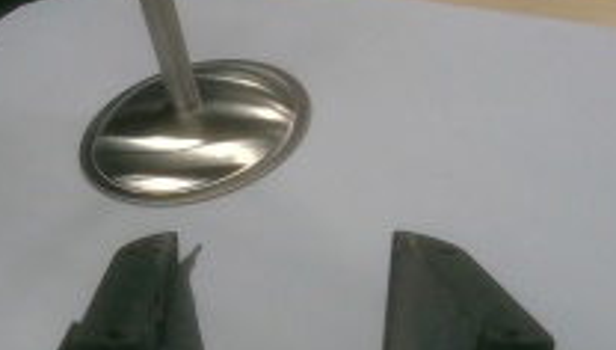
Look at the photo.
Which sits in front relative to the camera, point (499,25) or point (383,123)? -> point (383,123)
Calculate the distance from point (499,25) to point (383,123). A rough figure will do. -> roughly 123 mm
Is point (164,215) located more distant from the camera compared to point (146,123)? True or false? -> false
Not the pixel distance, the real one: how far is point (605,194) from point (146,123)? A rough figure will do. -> roughly 253 mm
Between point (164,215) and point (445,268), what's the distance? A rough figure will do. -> roughly 271 mm
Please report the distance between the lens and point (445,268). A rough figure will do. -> roughly 90 mm
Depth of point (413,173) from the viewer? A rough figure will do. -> roughly 346 mm
